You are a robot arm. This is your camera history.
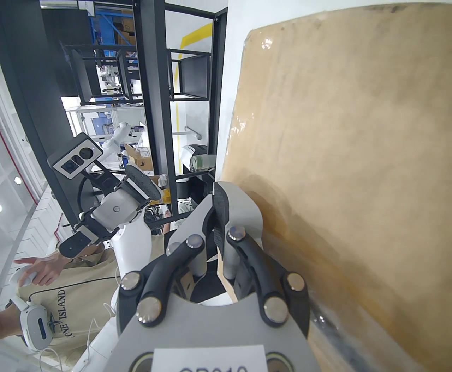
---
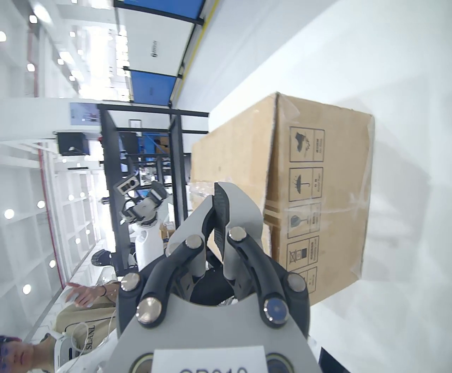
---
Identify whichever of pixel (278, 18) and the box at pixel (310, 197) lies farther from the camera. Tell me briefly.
Pixel (278, 18), by depth.
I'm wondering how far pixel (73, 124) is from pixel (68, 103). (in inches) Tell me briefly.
I get 16.8 inches.
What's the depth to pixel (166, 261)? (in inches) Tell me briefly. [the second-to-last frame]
It's about 2.9 inches away.
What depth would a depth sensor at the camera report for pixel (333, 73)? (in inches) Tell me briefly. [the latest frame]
10.0 inches, roughly.
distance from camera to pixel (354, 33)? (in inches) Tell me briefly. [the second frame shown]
Somewhere near 8.5 inches.
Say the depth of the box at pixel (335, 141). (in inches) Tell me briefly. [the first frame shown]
Approximately 2.5 inches.
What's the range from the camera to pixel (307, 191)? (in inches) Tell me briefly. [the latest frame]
7.0 inches.
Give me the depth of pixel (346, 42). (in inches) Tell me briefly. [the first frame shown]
It's roughly 2.1 inches from the lens.
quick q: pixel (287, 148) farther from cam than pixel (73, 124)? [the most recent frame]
no
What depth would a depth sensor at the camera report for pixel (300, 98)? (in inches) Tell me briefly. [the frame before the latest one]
2.8 inches or so.
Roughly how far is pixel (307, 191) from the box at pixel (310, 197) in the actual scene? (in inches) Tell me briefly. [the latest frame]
Best guess: 0.3 inches.
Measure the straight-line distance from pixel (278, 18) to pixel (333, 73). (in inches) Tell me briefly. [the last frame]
Roughly 55.3 inches in a straight line.
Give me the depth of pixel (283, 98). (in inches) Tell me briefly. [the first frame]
Looks like 3.1 inches.
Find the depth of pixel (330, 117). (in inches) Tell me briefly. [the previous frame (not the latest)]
Around 2.5 inches.
